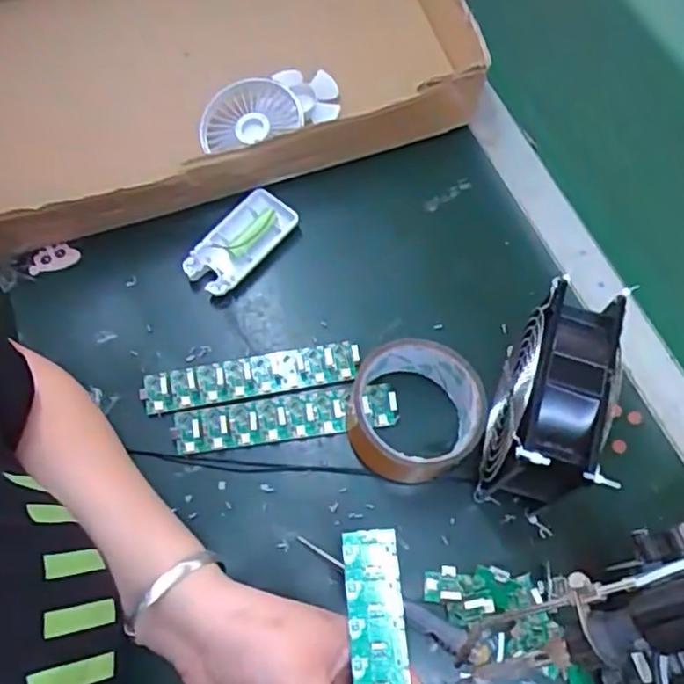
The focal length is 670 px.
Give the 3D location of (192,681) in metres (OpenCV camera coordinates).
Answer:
(-0.080, 0.180, 0.355)

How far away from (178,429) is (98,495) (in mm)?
91

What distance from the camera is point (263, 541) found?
44.9cm

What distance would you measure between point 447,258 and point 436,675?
11.60 inches

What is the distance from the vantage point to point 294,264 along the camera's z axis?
20.92 inches

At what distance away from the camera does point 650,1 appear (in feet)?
2.910

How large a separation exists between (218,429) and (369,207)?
0.710ft

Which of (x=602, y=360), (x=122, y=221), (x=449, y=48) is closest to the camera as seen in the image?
(x=602, y=360)

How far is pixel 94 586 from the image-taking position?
33.6 cm

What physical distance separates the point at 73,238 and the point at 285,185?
172 mm

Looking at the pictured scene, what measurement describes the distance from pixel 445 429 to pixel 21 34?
1.622 feet

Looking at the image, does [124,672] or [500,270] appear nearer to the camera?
[124,672]

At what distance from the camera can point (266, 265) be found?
1.733 ft

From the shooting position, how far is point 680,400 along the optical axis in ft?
1.590

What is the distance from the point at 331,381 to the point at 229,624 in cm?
19.4

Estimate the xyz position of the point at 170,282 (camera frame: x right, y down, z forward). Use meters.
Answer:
(-0.134, -0.046, 0.523)

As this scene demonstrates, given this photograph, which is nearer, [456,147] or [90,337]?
[90,337]

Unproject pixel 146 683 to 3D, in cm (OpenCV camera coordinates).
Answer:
(-12.0, 21.0, 41.2)

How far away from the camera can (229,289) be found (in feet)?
1.693

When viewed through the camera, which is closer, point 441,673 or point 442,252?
point 441,673

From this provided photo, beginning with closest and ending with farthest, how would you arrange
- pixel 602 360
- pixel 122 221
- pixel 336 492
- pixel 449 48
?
pixel 602 360 → pixel 336 492 → pixel 122 221 → pixel 449 48

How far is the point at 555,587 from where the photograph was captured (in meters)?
0.425

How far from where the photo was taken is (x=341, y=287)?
1.726 feet
